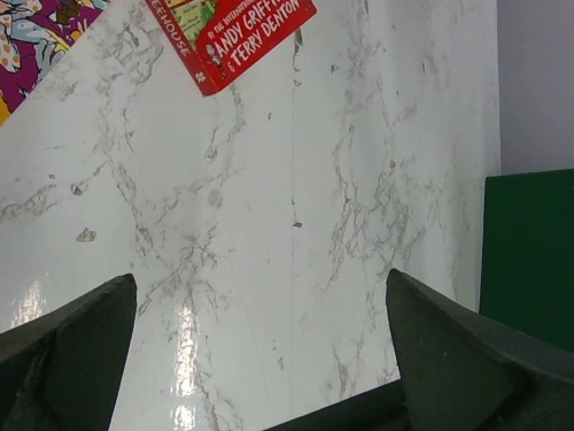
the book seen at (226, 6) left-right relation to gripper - left
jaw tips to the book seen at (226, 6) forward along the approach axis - 221 mm
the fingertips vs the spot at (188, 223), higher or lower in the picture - lower
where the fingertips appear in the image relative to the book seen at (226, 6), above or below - below
